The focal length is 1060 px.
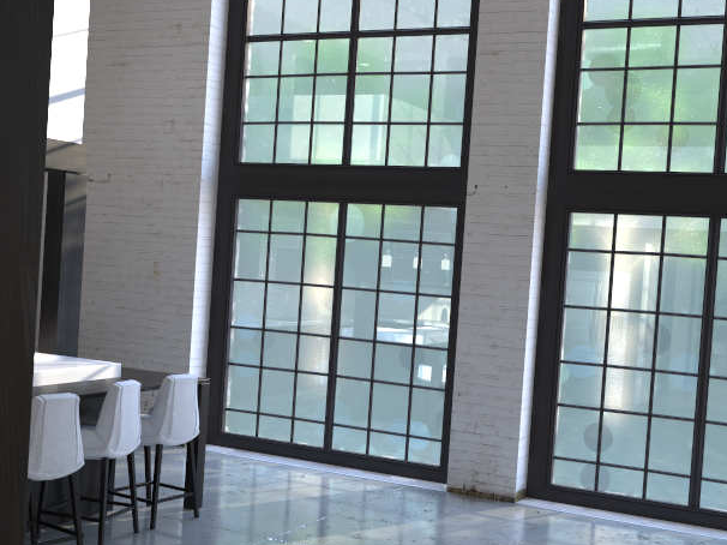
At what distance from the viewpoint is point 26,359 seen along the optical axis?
1677 mm

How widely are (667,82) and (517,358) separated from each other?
7.52ft

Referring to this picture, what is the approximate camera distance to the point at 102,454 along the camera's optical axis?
6021 millimetres

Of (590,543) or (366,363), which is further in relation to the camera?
(366,363)

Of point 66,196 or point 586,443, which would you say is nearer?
point 66,196

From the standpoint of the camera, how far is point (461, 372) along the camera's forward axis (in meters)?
8.12

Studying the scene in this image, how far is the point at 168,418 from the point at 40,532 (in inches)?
39.0

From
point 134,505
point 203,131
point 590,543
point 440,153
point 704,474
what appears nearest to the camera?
point 134,505

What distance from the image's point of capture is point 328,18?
9063 mm

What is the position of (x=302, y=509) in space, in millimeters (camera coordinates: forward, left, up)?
(7266, 415, -1624)

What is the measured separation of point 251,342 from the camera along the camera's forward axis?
9.36m

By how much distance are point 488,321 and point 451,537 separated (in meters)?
1.85

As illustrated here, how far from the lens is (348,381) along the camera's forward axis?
29.2 ft

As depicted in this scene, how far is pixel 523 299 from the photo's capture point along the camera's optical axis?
25.9ft

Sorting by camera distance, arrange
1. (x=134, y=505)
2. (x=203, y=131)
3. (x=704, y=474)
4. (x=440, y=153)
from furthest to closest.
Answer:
(x=203, y=131) → (x=440, y=153) → (x=704, y=474) → (x=134, y=505)

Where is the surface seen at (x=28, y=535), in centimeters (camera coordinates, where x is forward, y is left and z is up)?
(619, 196, -154)

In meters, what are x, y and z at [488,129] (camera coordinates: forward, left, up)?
(8.05, -0.95, 1.08)

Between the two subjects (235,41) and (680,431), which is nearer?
(680,431)

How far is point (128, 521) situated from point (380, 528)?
161cm

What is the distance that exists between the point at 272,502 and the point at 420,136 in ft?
10.4

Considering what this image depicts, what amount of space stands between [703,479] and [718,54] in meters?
3.04

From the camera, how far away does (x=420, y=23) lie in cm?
867

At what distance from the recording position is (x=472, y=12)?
27.6 feet
